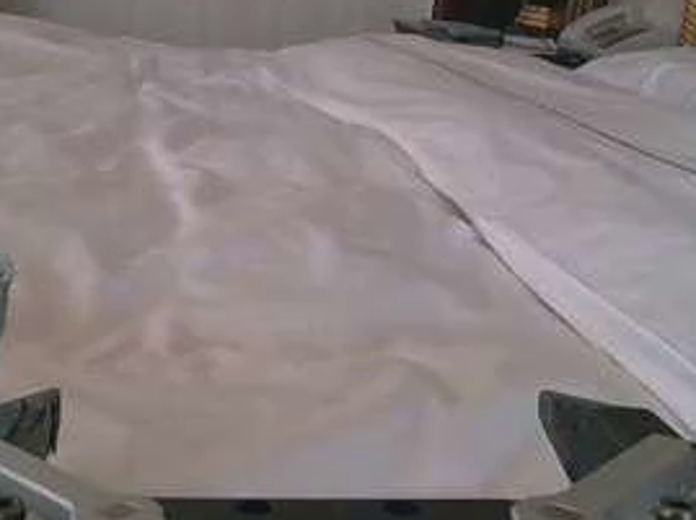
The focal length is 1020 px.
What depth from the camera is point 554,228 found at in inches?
28.21

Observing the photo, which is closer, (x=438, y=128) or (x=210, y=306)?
(x=210, y=306)

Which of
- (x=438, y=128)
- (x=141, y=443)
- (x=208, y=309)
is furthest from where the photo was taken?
(x=438, y=128)

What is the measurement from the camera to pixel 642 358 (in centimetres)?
56.5

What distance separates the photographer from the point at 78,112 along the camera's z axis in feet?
3.30

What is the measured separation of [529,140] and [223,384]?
462 mm

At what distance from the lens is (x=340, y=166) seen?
0.88m

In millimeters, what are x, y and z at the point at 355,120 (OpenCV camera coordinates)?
(7, -149, 1074)

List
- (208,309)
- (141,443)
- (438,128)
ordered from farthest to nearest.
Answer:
(438,128), (208,309), (141,443)

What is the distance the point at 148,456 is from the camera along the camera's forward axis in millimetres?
432

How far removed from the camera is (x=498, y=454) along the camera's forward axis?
1.508ft

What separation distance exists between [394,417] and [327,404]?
3.3 cm

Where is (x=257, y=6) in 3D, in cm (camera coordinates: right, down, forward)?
(-31.9, -89.3, 349.4)

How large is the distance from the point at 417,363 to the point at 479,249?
243 mm

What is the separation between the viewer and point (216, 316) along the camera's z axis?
579 mm

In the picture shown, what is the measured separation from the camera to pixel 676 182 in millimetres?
786

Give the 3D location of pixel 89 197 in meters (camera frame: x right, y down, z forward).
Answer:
(-0.187, -0.045, 0.717)

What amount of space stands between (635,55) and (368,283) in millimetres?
1271

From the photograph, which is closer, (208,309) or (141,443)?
(141,443)

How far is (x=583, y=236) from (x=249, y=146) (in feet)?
1.13

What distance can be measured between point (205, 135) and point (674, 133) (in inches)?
16.99

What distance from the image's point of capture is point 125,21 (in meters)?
3.38
